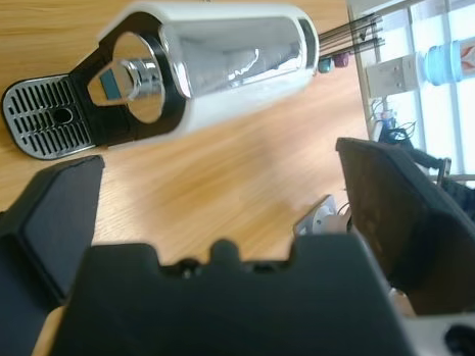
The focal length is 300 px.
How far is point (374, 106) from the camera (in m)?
2.088
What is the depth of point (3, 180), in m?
0.314
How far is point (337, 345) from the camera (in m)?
0.042
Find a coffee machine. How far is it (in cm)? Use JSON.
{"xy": [206, 67], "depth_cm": 22.0}
